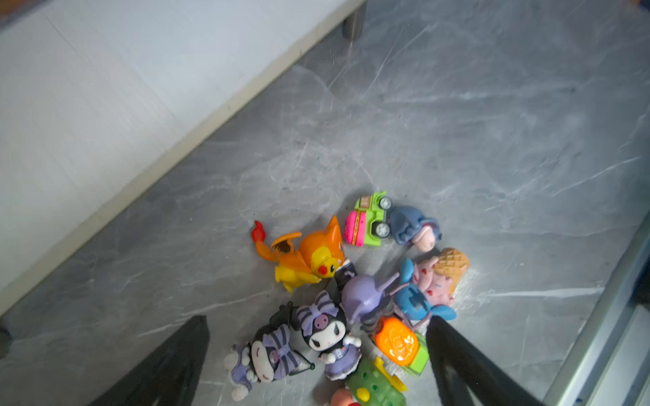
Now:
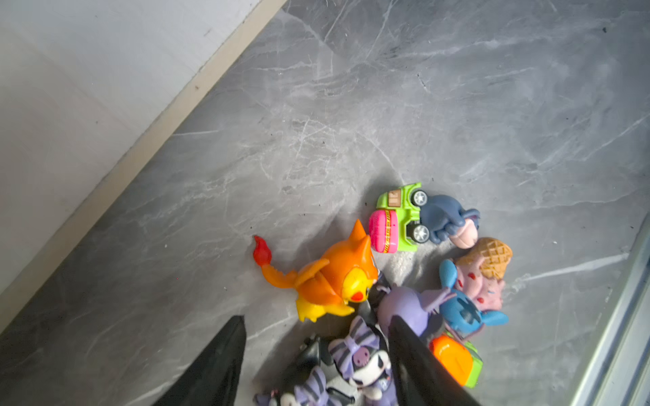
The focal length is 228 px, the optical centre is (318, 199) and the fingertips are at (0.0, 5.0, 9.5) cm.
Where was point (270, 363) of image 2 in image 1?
[251, 325]
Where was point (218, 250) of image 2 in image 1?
[227, 228]
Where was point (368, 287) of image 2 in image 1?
[333, 266]
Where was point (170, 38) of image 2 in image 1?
[217, 76]
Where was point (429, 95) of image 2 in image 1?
[408, 130]
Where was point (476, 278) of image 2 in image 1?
[427, 273]
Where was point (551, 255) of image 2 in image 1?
[518, 276]
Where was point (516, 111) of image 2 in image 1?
[485, 149]
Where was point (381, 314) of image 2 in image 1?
[344, 294]
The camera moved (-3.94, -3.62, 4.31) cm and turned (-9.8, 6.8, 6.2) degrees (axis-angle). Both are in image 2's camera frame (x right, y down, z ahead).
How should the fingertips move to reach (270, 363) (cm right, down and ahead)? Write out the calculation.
In image 1: (251, 325)
Lens distortion: small
With the camera's turn undone = (251, 325) rotated by (9.8, -6.8, -6.2) degrees = (239, 289)
Parallax in y = 289 - 363 = -74 px
Pixels from centre = 289 - 199 = 90 px
Depth = (focal length * move down - pixels from centre * move ahead) / parallax = (228 * (-3.62) - 90 * 4.31) / (-74) = (-825.36 - 387.9) / (-74) = -1213.26 / (-74) = 16.4 cm
Right of the camera: about -3.4 cm
Down from the camera: about 11.1 cm
Offset = (right, down, depth) - fingertips = (-3.4, 11.1, 16.4) - (0.0, 5.0, 9.5) = (-3.4, 6.1, 6.9) cm
Is that point where the fingertips would close? no
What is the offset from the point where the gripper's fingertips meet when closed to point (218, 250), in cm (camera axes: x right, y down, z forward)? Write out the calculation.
In image 1: (227, 228)
Lens distortion: small
With the camera's turn undone = (227, 228) rotated by (9.8, -6.8, -6.2) degrees = (197, 201)
Parallax in y = 201 - 250 = -49 px
Pixels from centre = 201 - 199 = 2 px
Depth = (focal length * move down - pixels from centre * move ahead) / parallax = (228 * (-3.62) - 2 * 4.31) / (-49) = (-825.36 - 8.62) / (-49) = -833.98 / (-49) = 17.0 cm
Right of the camera: about -7.4 cm
Down from the camera: about 3.6 cm
Offset = (right, down, depth) - fingertips = (-7.4, 3.6, 17.0) - (0.0, 5.0, 9.5) = (-7.4, -1.4, 7.5) cm
Is that point where the fingertips would close? no
